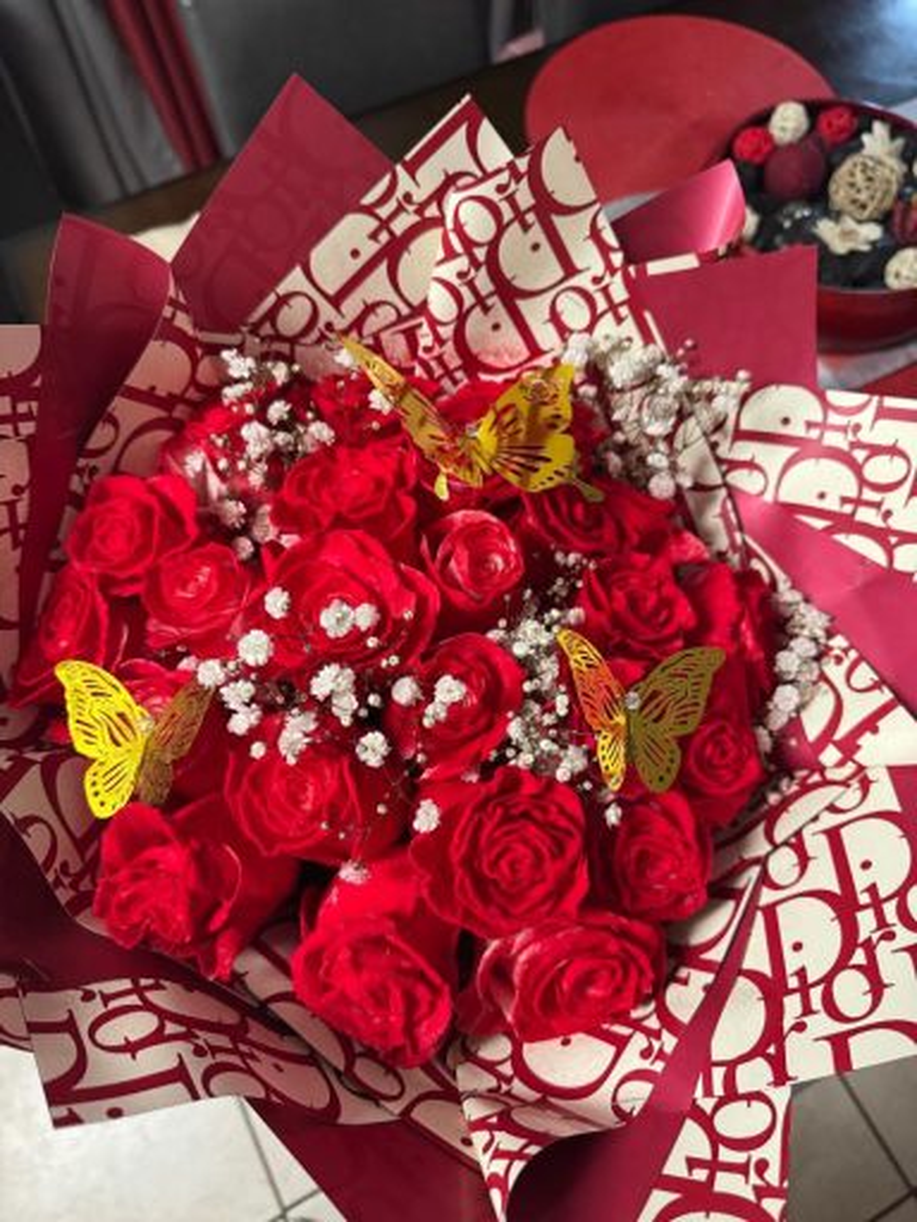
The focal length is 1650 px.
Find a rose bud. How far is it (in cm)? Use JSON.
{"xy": [380, 963], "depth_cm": 60.7}
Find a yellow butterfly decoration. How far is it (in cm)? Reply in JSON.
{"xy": [497, 435], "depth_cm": 62.1}
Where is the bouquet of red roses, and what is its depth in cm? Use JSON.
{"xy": [414, 690], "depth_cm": 59.8}
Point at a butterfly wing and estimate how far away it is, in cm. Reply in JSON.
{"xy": [103, 733], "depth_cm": 59.8}
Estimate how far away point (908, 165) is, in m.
0.905
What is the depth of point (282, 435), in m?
0.665
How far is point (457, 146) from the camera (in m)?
0.684
